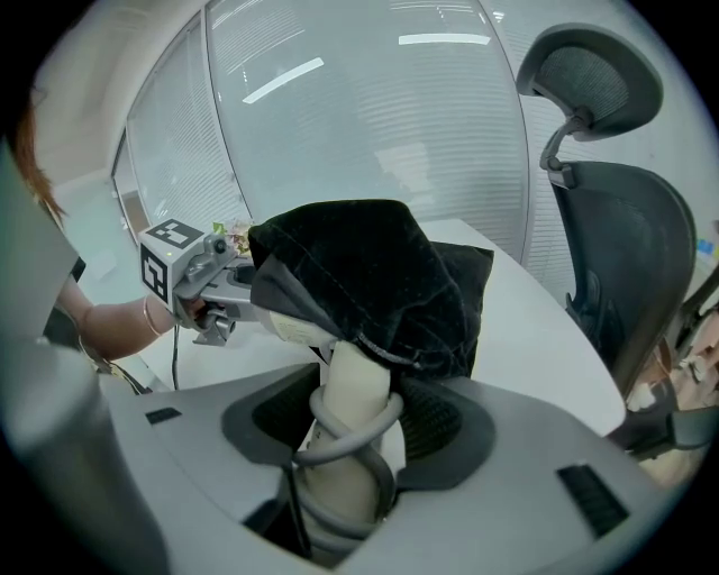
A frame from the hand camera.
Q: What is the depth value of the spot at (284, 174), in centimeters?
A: 53.5 centimeters
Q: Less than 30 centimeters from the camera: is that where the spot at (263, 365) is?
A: yes
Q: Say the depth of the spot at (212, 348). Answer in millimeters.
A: 236 millimeters
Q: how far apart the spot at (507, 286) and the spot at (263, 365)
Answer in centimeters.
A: 36.8 centimeters
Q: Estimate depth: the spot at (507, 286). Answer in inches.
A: 8.3 inches
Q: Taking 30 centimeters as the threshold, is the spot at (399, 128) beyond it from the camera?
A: yes
